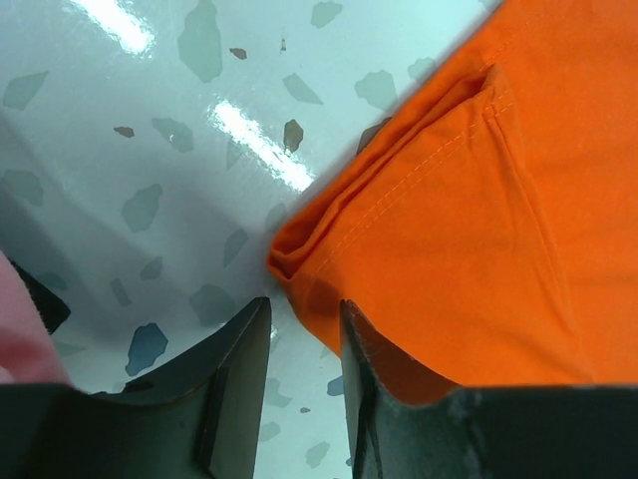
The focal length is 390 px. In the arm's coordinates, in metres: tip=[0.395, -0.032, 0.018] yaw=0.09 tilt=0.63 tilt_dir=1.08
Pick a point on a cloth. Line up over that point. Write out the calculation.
Cloth: at (477, 232)
Where the gripper would land: (301, 303)
Offset right in the picture ~ 0.084 m
Offset up in the picture ~ 0.021 m
Picture right, in the arm's axes = (cos(yaw), sin(yaw)) = (cos(0.09), sin(0.09)) = (0.996, 0.090)
Picture up, in the arm's axes = (-sin(yaw), cos(yaw)) = (-0.090, 0.996)
Move = offset right * picture right + offset up * picture up = 0.084 * (0.996, 0.090) + 0.021 * (-0.090, 0.996) = (0.082, 0.028) m
Target = tip + move = (0.395, -0.032) + (0.082, 0.028) = (0.477, -0.004) m
Distance to move = sqrt(0.082**2 + 0.028**2) = 0.087 m
Lined up before moving (within 0.02 m)? 0.087 >= 0.02, so no
